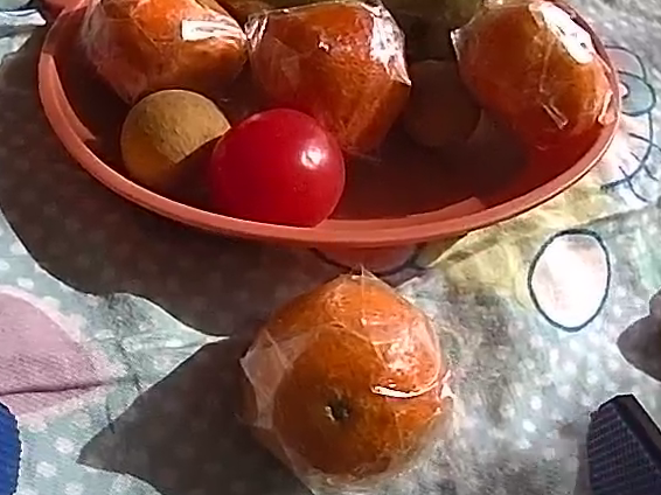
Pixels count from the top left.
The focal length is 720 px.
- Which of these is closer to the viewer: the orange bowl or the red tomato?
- The red tomato.
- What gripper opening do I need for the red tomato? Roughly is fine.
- 3 centimetres.
